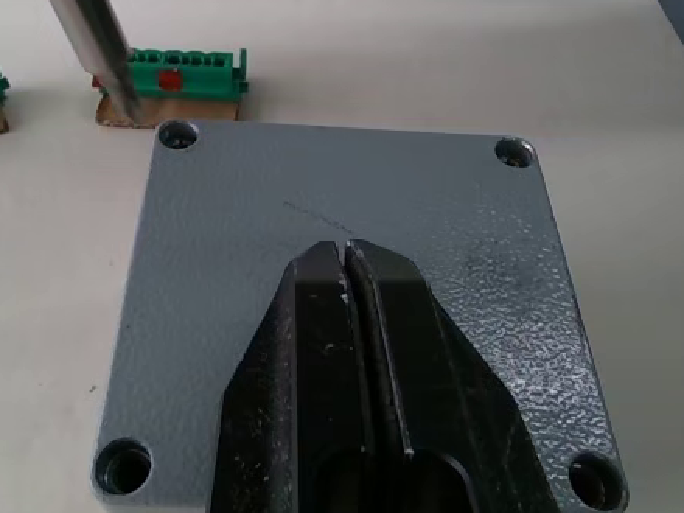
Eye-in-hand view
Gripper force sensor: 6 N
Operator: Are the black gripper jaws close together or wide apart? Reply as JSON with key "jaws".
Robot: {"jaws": "close together"}
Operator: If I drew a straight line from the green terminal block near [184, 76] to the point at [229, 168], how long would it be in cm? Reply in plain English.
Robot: I'd say 9 centimeters.
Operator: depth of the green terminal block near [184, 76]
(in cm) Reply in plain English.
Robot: 19 centimeters or so.
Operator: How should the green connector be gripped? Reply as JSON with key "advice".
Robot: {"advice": "Grip it gently by its sides, without crushing the plastic."}
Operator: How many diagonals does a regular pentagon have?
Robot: A regular pentagon has five diagonals.
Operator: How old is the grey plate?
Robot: Can't tell from the photo.
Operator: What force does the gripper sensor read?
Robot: The gripper force sensor reads 6 N.
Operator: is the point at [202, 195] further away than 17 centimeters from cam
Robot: no
